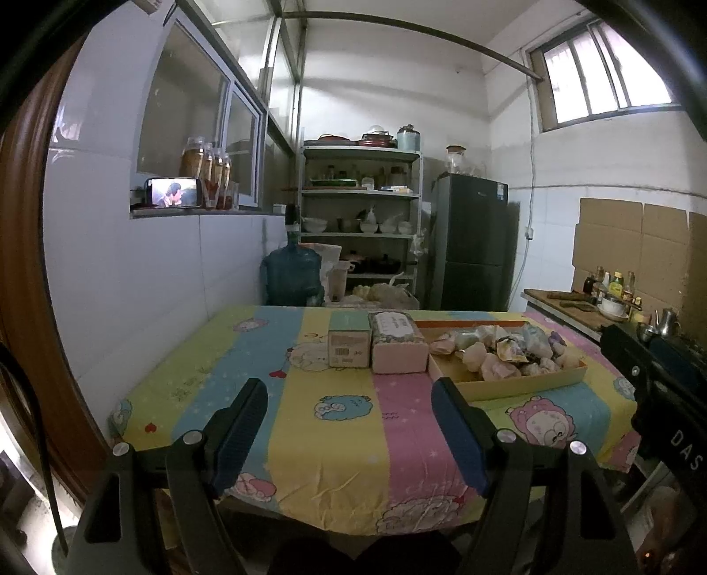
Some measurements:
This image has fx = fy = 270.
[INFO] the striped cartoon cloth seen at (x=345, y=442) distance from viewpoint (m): 0.3
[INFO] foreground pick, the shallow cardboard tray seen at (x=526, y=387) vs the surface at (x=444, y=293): shallow cardboard tray seen at (x=526, y=387)
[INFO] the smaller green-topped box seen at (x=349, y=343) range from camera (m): 0.4
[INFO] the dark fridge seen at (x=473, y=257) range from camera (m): 2.1
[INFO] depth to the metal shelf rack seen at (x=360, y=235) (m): 2.2
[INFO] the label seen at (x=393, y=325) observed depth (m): 0.5
